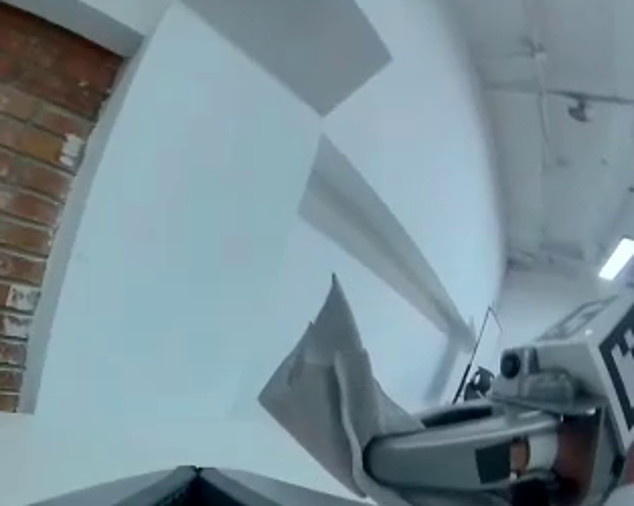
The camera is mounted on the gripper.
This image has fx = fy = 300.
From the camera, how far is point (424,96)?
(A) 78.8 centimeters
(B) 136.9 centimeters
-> (B) 136.9 centimeters
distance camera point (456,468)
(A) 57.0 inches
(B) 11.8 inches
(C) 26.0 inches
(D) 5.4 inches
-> (D) 5.4 inches
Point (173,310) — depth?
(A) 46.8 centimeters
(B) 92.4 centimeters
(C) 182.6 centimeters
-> (A) 46.8 centimeters
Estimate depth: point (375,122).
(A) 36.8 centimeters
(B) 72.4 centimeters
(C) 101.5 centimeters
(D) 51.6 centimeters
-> (C) 101.5 centimeters
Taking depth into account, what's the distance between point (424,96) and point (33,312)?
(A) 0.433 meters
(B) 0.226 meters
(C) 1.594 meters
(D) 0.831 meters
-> (C) 1.594 meters
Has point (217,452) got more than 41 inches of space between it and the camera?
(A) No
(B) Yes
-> (A) No
